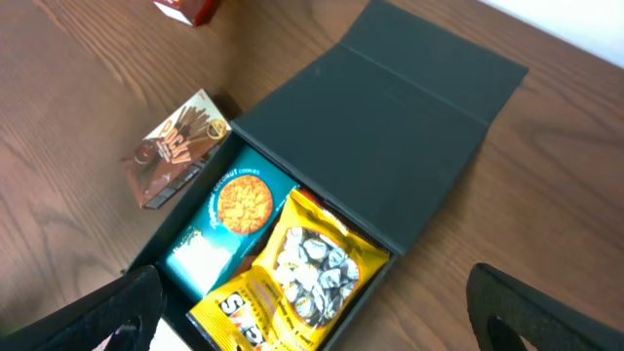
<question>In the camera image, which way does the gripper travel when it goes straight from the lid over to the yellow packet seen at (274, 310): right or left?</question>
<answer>left</answer>
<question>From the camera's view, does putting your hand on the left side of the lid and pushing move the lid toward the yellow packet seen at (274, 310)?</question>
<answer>no</answer>
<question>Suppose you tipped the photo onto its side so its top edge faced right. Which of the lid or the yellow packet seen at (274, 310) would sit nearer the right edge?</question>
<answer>the lid</answer>
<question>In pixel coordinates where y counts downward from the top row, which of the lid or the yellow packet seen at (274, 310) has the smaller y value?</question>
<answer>the lid</answer>
